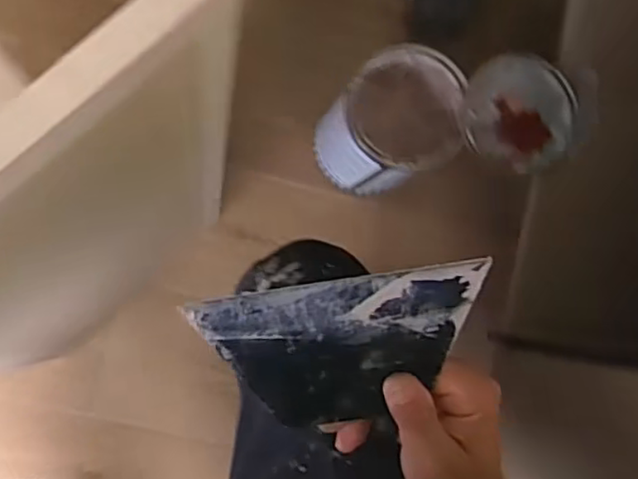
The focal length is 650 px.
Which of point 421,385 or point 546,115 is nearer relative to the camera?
point 421,385

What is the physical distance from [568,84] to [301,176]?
38.1 centimetres

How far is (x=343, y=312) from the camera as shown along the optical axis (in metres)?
0.328

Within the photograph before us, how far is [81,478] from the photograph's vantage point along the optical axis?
0.918m

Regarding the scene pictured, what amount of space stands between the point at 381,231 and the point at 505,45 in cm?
35.5

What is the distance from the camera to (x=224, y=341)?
33.1 centimetres

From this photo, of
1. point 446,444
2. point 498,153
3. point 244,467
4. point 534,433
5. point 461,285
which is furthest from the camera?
point 498,153

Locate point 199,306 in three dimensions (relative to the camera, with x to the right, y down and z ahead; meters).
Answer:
(-0.059, 0.033, 0.320)

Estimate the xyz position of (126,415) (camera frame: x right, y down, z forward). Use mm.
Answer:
(-285, 261, 941)

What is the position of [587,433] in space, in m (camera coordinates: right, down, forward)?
(0.294, 0.215, 0.744)

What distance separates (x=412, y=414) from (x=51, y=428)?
2.376 feet

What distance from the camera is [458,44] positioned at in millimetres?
996

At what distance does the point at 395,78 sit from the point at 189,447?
61.3 centimetres

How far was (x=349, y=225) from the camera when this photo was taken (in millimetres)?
913

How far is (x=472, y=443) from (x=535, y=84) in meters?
0.630

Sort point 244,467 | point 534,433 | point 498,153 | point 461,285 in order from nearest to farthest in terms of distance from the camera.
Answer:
1. point 461,285
2. point 244,467
3. point 534,433
4. point 498,153

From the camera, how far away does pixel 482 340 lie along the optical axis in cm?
82.0

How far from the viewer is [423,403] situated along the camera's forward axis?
35.3 cm

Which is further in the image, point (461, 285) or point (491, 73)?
point (491, 73)

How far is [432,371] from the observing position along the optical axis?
356 millimetres

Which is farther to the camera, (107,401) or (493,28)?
(493,28)

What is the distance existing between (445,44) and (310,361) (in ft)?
2.552

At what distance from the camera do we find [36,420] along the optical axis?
2.958ft
